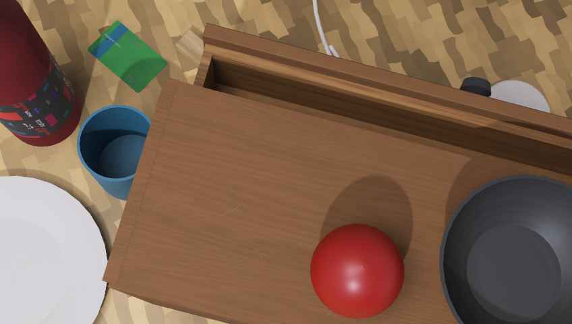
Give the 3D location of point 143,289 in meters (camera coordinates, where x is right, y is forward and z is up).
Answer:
(-0.103, 0.509, -0.092)

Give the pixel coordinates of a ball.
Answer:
(357, 271)

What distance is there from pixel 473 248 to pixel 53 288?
0.489 meters

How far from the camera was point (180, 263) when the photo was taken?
0.515 m

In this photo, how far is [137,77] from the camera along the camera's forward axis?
0.866 m

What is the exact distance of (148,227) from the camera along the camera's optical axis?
1.705 feet

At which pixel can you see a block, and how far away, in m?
(191, 47), 0.867 m

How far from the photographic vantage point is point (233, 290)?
0.513 m

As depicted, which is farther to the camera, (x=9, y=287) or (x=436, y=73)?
(x=436, y=73)

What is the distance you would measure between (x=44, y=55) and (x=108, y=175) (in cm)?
19.1

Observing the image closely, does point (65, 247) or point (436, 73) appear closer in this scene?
point (65, 247)

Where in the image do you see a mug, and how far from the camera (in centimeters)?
(113, 146), 84.0 centimeters

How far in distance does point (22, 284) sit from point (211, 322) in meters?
0.217

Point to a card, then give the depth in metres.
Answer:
[127,56], 0.872 metres

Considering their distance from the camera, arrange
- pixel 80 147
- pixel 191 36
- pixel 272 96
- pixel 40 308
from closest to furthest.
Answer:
pixel 272 96, pixel 80 147, pixel 40 308, pixel 191 36

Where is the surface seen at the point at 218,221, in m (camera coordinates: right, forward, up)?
(-0.050, 0.525, -0.044)

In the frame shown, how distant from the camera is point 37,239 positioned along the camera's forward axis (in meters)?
0.808

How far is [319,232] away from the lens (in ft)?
1.733

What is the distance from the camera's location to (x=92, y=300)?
787 millimetres

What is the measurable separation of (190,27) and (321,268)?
50.2 centimetres

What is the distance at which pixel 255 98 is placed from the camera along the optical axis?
65.0 centimetres
